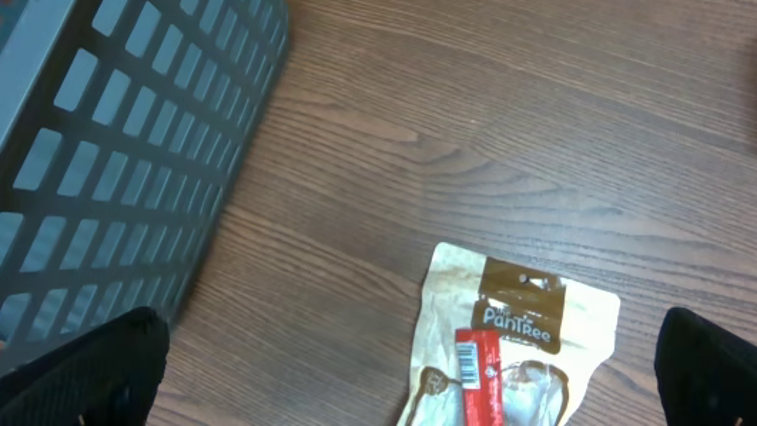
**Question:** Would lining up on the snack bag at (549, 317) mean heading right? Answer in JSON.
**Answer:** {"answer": true}

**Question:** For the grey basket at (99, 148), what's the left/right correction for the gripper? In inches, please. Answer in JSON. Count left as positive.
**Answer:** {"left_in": 5.6}

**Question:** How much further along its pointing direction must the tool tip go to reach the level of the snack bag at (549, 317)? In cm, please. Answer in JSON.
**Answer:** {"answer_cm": 20.8}

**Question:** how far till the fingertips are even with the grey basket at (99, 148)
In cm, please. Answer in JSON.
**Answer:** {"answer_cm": 12.7}

